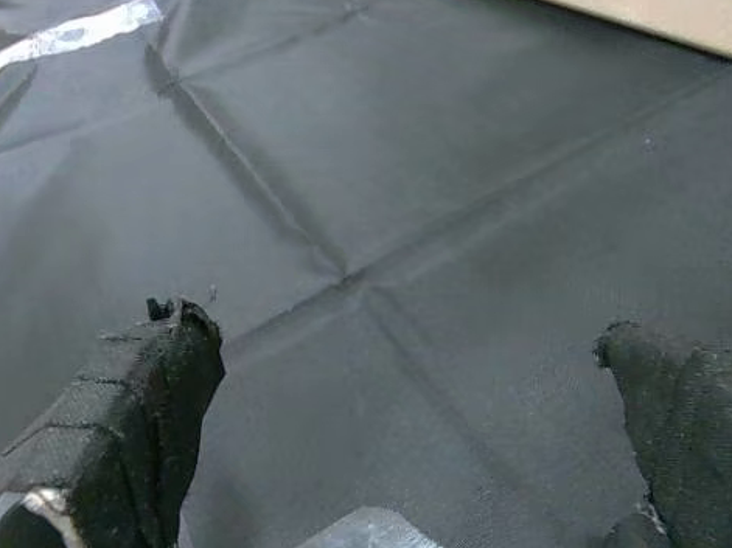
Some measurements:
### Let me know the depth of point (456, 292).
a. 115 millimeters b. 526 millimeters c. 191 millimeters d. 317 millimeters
c. 191 millimeters

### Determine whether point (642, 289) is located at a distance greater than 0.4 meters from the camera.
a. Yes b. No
b. No

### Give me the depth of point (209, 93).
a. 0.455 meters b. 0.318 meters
b. 0.318 meters

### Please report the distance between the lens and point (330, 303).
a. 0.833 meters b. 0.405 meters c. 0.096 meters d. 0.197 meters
d. 0.197 meters

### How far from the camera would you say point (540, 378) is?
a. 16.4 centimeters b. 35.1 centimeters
a. 16.4 centimeters

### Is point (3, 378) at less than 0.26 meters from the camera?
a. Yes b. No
a. Yes

